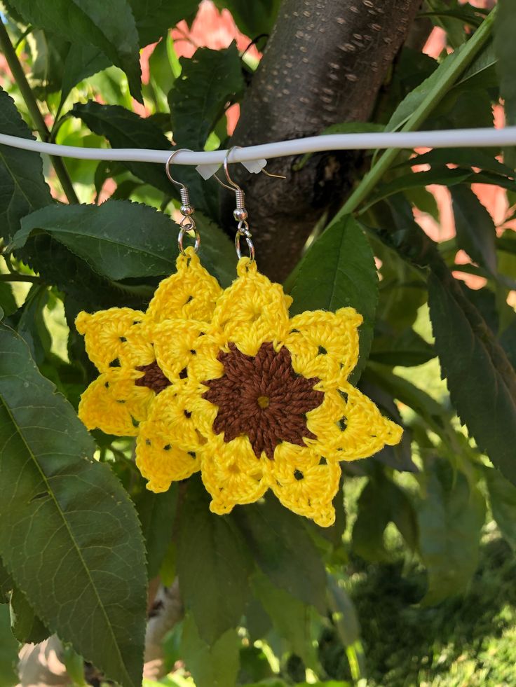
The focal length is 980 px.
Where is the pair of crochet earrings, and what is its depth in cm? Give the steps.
Position in the image: (233, 384)
Endpoints: (81, 314), (353, 459)
Apparent size = √((353 - 81)² + (459 - 314)²) = 308 px
True size ≈ 8.4 cm
Depth = focal length · true size / apparent size = 980 · 8.4 / 308 = 26.7 cm
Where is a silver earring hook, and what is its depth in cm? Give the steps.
Position in the image: (238, 210)
Endpoints: (227, 151), (249, 262)
Apparent size = √((249 - 227)² + (262 - 151)²) = 113 px
True size ≈ 3.0 cm
Depth = focal length · true size / apparent size = 980 · 3.0 / 113 = 26.0 cm
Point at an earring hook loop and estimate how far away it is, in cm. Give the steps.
Position in the image: (184, 208)
Endpoints: (174, 150), (194, 251)
Apparent size = √((194 - 174)² + (251 - 150)²) = 103 px
True size ≈ 2.8 cm
Depth = focal length · true size / apparent size = 980 · 2.8 / 103 = 26.6 cm
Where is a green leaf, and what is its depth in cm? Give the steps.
Position in the image: (116, 246)
Endpoints: (13, 241), (234, 252)
Apparent size = √((234 - 13)² + (252 - 241)²) = 221 px
True size ≈ 6.2 cm
Depth = focal length · true size / apparent size = 980 · 6.2 / 221 = 27.5 cm
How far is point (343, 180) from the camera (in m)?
0.318
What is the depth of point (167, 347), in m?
0.265
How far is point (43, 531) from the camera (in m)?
0.253
